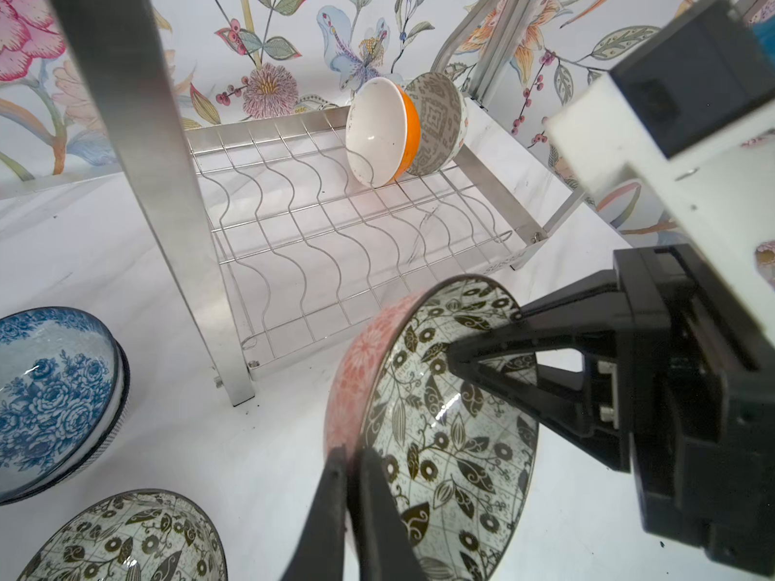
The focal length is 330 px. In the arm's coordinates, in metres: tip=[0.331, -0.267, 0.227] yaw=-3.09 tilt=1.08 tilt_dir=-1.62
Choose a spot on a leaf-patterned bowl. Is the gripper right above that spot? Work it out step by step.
Leaf-patterned bowl: pixel (453, 440)
Going straight down, the gripper lands at: (354, 467)
Gap right in the image ≈ 0.059 m
Gap up in the image ≈ 0.019 m
Image right, in the arm's axes = (cos(yaw), sin(yaw)) = (cos(-3.09), sin(-3.09)) = (-0.999, -0.052)
Image up, in the arm's axes = (-sin(yaw), cos(yaw)) = (0.052, -0.999)
Move = gap right * image right + gap up * image up = 0.059 * (-0.999, -0.052) + 0.019 * (0.052, -0.999) = (-0.058, -0.022) m
Target = tip + move = (0.331, -0.267) + (-0.058, -0.022) = (0.273, -0.289) m
Distance to move = sqrt((-0.058)^2 + (-0.022)^2) = 0.062 m
Lined up (within 0.02 m)? 0.062 >= 0.02, so no
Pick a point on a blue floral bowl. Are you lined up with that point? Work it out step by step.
Blue floral bowl: pixel (7, 406)
Going straight down, the gripper lands at: (354, 467)
Gap right in the image ≈ -0.223 m
Gap up in the image ≈ 0.054 m
Image right, in the arm's axes = (cos(yaw), sin(yaw)) = (cos(-3.09), sin(-3.09)) = (-0.999, -0.052)
Image up, in the arm's axes = (-sin(yaw), cos(yaw)) = (0.052, -0.999)
Move = gap right * image right + gap up * image up = -0.223 * (-0.999, -0.052) + 0.054 * (0.052, -0.999) = (0.226, -0.042) m
Target = tip + move = (0.331, -0.267) + (0.226, -0.042) = (0.557, -0.309) m
Distance to move = sqrt(0.226^2 + (-0.042)^2) = 0.230 m
Lined up (within 0.02 m)? 0.230 >= 0.02, so no
